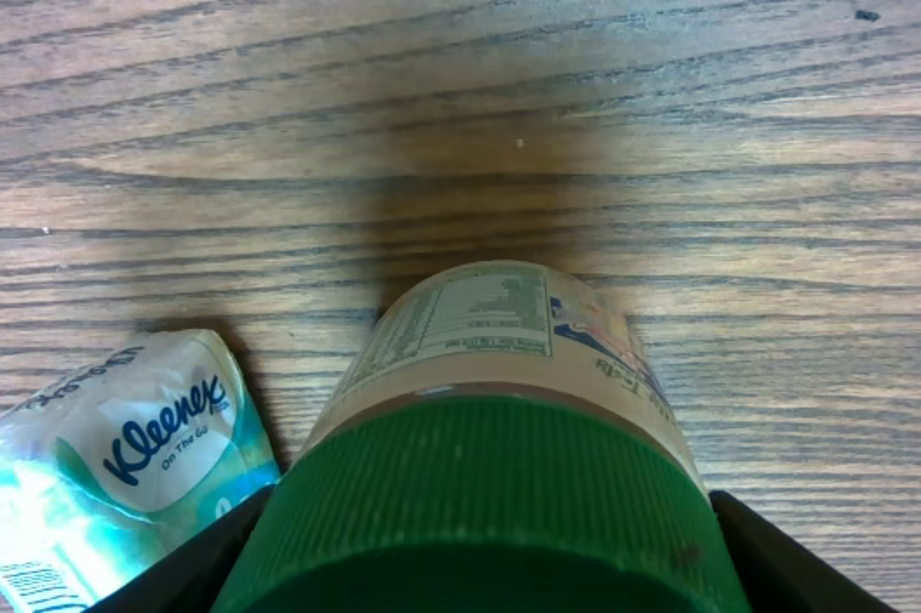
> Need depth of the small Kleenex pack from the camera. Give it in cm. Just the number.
9.6
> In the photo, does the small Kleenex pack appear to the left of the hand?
yes
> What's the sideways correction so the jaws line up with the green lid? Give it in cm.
left 0.2
